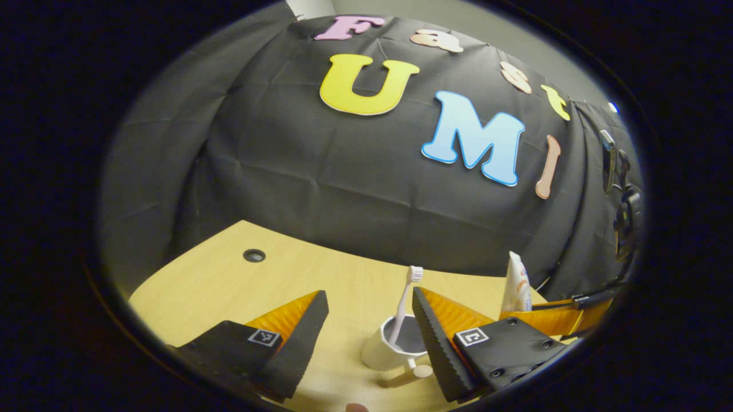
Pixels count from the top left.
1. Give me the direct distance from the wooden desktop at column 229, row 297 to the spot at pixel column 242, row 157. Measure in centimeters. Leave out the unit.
56.9
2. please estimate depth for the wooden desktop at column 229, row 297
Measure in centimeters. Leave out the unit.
24.0
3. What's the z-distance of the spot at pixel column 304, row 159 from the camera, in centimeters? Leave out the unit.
58.1
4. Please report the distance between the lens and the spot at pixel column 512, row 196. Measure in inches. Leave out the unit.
23.0
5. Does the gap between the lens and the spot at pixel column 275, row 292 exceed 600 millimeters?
No
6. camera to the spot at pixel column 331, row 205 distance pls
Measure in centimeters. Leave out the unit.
62.4
